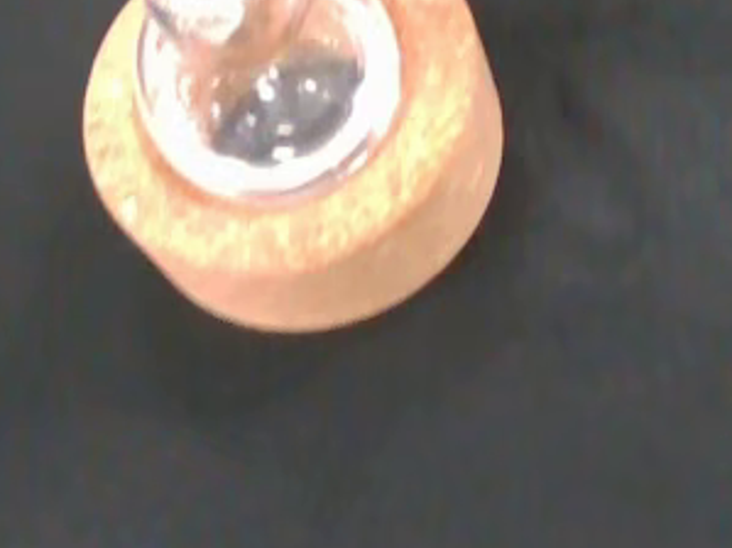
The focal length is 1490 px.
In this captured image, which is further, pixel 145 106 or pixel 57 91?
pixel 57 91

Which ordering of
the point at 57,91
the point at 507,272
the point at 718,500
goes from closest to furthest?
the point at 718,500 → the point at 507,272 → the point at 57,91

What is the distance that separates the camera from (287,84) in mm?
269

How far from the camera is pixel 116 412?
0.305 m

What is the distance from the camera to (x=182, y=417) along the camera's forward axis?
301 mm

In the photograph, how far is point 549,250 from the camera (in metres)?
0.296

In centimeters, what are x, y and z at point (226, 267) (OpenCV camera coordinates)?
(-2.6, -0.1, 27.9)

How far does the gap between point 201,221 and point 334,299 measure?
0.031 meters

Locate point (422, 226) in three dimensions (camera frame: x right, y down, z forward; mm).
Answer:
(11, -9, 281)

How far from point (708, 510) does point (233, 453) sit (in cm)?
9.2

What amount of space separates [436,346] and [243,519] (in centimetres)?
5.0

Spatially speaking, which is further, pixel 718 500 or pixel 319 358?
pixel 319 358

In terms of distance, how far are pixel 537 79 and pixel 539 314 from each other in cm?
5.3

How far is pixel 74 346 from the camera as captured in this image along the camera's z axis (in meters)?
0.313

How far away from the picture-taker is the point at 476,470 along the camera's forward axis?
0.925 ft

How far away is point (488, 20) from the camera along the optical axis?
0.320 metres

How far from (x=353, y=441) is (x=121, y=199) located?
64mm

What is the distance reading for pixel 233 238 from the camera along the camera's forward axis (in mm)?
277

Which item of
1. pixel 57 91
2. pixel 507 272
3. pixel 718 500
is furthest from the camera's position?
pixel 57 91

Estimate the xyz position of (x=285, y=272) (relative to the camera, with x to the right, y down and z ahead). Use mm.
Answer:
(-15, 0, 276)

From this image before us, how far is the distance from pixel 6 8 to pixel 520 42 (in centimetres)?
12.3

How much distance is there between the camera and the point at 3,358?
315mm
